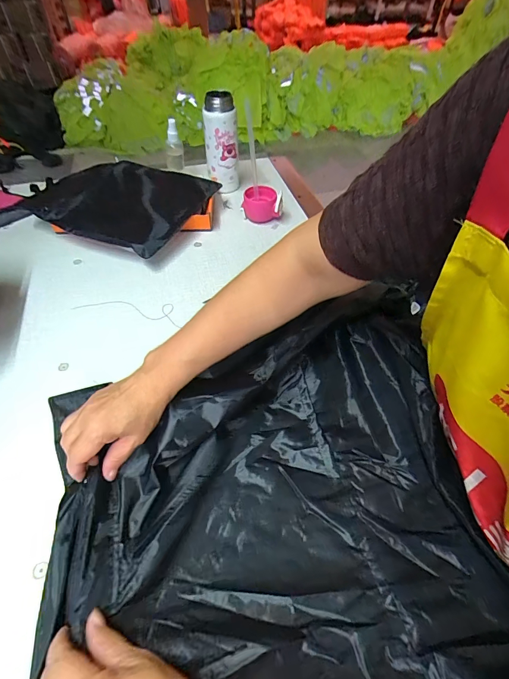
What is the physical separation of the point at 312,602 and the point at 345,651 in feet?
0.13

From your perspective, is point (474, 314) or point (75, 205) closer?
point (474, 314)

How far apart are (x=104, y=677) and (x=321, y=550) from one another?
19.7 centimetres

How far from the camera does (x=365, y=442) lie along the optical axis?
1.322ft

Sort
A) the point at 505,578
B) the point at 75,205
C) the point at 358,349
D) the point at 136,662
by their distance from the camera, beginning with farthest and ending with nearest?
the point at 75,205, the point at 358,349, the point at 505,578, the point at 136,662

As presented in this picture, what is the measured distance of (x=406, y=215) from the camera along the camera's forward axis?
0.26m

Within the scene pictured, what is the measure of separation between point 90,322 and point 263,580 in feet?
1.37

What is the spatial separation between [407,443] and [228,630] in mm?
254

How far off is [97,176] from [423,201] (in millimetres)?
682

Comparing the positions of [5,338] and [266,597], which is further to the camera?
[5,338]

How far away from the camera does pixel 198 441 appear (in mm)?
369

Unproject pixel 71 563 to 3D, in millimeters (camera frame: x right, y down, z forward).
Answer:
(-162, 198, 306)

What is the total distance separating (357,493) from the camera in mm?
368

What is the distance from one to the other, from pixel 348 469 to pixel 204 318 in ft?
0.76

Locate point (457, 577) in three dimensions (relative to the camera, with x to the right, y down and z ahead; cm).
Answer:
(18.9, 22.1, 32.1)

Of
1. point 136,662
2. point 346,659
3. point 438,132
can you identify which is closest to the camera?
point 438,132

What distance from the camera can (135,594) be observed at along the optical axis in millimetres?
303

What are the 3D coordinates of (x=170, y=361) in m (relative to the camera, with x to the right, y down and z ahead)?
(-0.086, 0.022, 0.352)

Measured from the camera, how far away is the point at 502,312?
20.6cm

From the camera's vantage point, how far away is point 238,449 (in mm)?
405

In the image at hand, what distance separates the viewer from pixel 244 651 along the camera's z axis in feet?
0.92

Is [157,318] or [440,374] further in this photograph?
[157,318]

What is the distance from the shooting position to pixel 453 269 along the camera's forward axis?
24.5 centimetres
